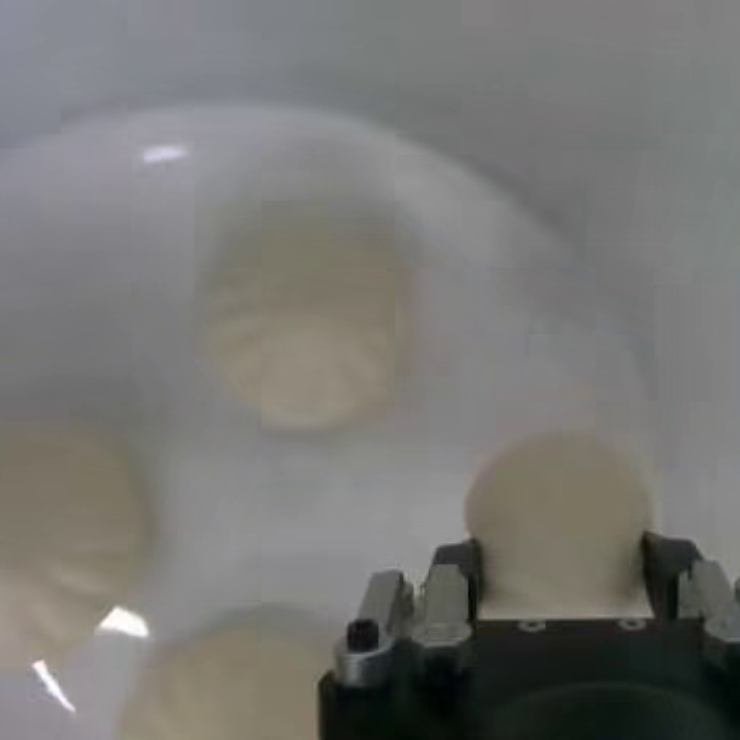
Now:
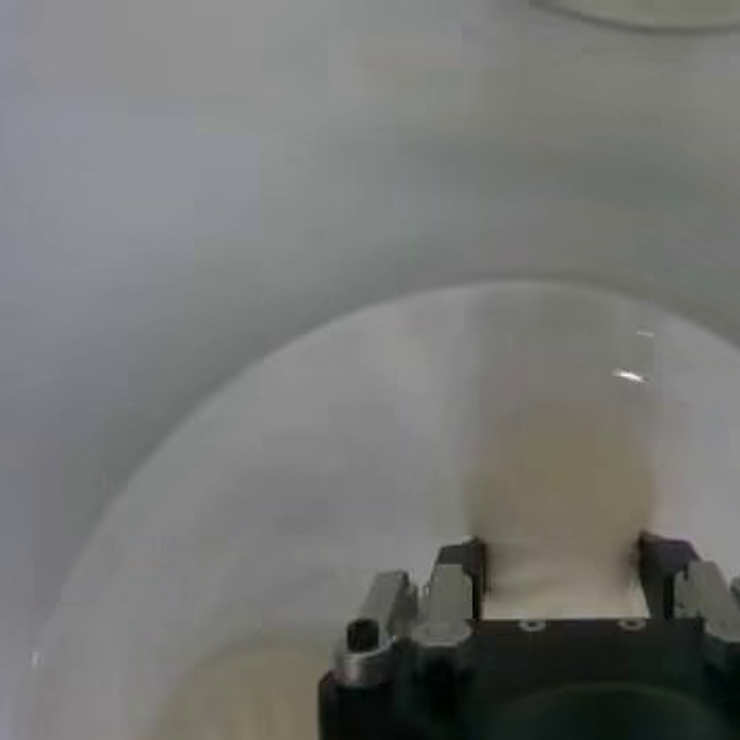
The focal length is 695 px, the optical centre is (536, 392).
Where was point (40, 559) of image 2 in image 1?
out of view
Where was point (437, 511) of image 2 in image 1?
[192, 357]
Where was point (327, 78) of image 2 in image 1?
out of view
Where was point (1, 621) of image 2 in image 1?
out of view
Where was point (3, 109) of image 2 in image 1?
out of view
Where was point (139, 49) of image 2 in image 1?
out of view
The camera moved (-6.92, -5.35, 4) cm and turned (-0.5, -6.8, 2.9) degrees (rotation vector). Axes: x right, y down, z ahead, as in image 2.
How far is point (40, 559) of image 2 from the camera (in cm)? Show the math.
Match in image 1: out of view, so can't triangulate
Depth ≈ 23.1 cm
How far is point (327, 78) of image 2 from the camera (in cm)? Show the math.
Match in image 1: out of view, so can't triangulate
Depth ≈ 25.4 cm
